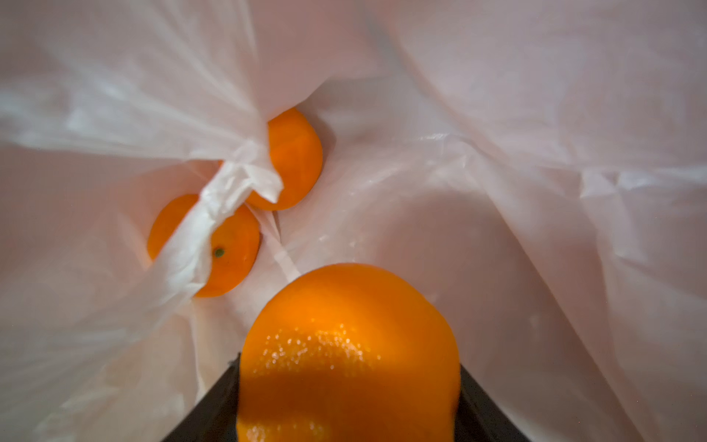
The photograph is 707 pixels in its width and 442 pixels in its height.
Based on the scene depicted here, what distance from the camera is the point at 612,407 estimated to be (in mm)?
109

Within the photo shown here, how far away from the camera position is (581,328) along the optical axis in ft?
0.392

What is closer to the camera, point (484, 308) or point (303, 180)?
point (484, 308)

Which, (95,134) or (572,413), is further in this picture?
(572,413)

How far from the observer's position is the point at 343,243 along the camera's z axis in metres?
0.182

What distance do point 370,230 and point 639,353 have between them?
0.139m

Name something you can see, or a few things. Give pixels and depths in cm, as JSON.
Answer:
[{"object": "orange", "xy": [345, 317], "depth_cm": 6.7}]

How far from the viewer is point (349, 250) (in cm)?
17.8

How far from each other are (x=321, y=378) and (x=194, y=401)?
6.60 inches

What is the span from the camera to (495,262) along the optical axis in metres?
0.140

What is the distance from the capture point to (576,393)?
11.5 centimetres

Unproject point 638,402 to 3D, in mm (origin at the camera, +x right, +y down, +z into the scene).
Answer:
(126, 76, 107)

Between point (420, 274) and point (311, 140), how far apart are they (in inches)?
4.39

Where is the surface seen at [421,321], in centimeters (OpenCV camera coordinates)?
(2.2, 2.9, 7.0)

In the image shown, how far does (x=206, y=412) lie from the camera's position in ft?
0.207

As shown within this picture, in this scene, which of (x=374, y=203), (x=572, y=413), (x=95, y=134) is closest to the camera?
(x=95, y=134)

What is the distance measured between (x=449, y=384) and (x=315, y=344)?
0.123 feet

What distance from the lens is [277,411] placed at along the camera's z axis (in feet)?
0.208
